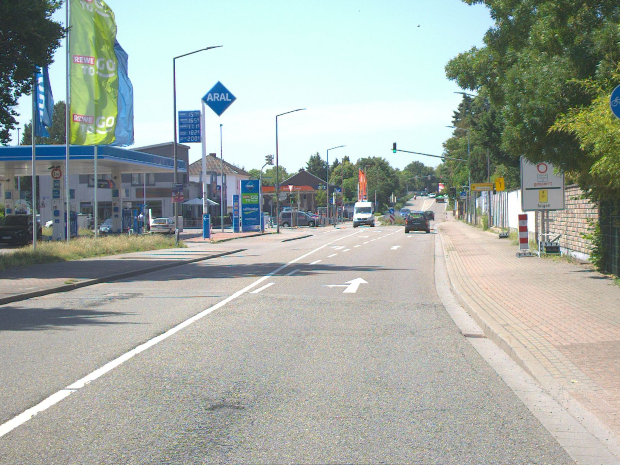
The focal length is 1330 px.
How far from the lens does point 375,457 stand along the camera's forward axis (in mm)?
8315

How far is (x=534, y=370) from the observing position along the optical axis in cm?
1298

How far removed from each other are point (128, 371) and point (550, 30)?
1655cm

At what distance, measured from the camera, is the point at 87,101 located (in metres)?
48.0

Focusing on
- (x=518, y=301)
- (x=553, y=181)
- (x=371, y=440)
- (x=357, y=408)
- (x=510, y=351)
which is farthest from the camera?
(x=553, y=181)

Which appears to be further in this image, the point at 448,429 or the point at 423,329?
the point at 423,329

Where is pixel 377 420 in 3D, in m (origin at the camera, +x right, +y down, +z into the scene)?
(0.50, 1.39, 9.89)

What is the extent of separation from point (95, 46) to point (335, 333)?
1314 inches

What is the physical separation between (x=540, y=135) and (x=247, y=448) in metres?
17.9

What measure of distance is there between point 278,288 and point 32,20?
1272 cm

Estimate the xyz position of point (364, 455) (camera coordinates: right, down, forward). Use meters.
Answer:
(0.35, 1.41, 8.45)

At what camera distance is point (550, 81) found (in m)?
25.4

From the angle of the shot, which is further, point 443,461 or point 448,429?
point 448,429

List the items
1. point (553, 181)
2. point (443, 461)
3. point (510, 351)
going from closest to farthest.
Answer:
point (443, 461) → point (510, 351) → point (553, 181)

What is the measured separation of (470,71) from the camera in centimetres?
2855

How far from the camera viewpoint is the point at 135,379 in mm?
12233

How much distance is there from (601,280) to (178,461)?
56.5 feet

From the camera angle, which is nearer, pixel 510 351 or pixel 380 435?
pixel 380 435

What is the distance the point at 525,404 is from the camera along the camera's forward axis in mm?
10606

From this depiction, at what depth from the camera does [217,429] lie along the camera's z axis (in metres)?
9.47

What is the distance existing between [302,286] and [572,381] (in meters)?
14.6

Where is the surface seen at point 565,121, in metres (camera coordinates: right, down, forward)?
(4.88, -2.10, 25.27)

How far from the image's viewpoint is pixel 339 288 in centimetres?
2562
